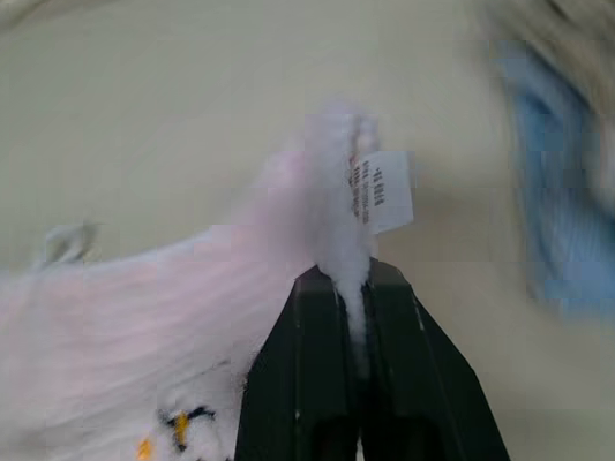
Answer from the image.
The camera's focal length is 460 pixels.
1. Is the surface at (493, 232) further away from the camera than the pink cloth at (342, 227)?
Yes.
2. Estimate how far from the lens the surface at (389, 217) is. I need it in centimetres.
About 10.5 cm from the camera.
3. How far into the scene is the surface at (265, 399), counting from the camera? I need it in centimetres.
It's about 6.2 cm away.
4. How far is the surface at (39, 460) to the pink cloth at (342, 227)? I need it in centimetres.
About 16.9 cm.
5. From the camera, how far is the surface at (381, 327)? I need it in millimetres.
It's 68 mm away.
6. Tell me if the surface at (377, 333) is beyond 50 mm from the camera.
Yes.
